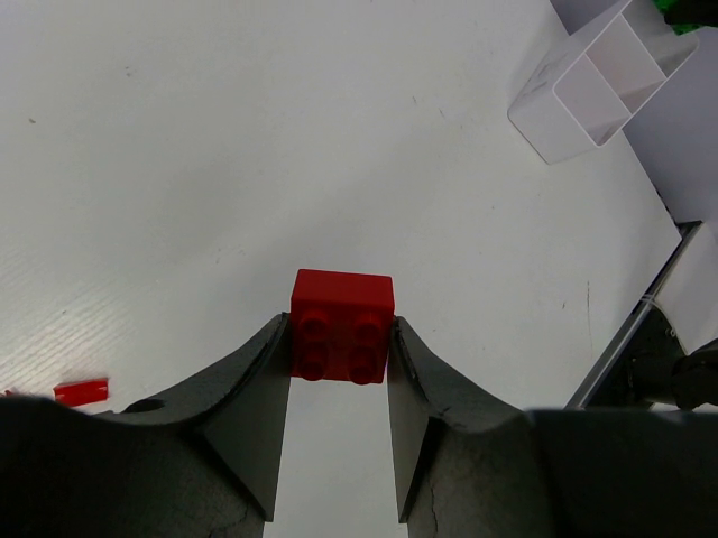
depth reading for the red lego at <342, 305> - 134 millimeters.
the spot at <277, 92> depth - 410 millimeters.
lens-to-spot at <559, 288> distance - 541 millimeters.
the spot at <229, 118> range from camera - 389 millimeters.
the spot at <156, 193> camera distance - 358 millimeters.
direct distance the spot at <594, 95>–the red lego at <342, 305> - 499 millimeters.
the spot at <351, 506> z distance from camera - 404 millimeters.
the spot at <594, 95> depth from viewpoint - 494 millimeters.
